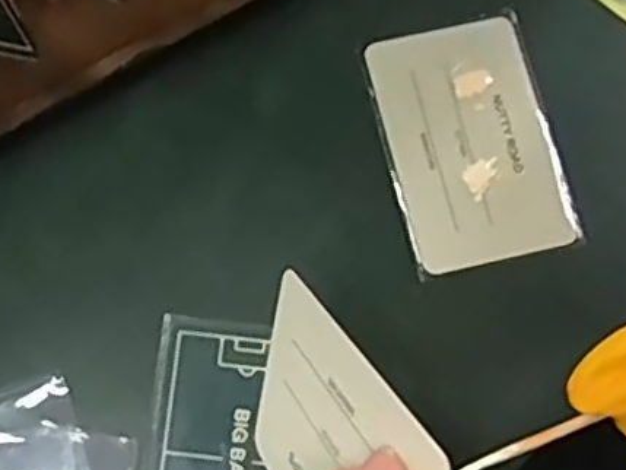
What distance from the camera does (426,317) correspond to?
0.295 m

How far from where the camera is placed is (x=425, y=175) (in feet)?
1.005

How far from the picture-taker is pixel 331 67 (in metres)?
0.313

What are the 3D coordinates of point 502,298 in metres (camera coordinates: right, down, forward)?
(0.063, 0.021, 0.298)

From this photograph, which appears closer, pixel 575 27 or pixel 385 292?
pixel 385 292

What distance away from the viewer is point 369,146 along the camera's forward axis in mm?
307

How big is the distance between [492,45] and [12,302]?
0.187m

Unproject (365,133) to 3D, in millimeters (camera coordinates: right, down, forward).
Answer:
(18, -35, 308)

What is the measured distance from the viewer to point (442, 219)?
30.3cm

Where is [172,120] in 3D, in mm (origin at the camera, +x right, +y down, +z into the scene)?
(-48, -39, 301)

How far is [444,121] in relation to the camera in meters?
0.312

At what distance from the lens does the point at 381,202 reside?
30.3 cm

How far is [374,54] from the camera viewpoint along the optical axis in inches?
12.45

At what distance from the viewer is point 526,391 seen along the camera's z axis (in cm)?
29.1

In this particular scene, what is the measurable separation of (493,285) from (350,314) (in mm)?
49

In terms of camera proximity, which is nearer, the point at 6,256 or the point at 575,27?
the point at 6,256

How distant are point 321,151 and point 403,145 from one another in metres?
0.028

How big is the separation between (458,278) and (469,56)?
7.9 cm

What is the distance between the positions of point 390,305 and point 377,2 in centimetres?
11.1

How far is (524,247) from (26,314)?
16.7 centimetres
